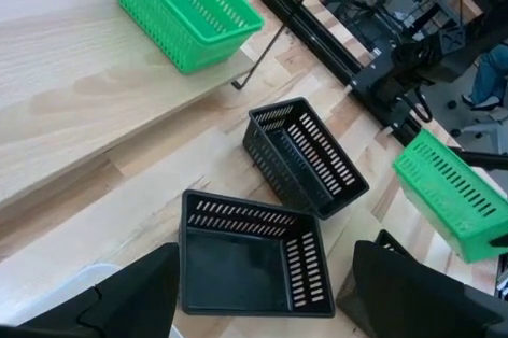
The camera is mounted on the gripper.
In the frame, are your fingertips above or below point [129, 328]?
above

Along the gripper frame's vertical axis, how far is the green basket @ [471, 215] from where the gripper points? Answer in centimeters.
9.1 cm down

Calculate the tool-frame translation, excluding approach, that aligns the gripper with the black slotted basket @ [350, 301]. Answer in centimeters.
12.1 cm right / 19.2 cm down

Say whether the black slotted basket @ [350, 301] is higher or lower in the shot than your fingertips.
lower

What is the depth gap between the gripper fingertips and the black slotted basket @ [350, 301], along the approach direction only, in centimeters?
23.6 cm

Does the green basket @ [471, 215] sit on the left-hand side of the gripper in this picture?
nope

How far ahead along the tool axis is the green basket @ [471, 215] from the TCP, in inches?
9.8 in

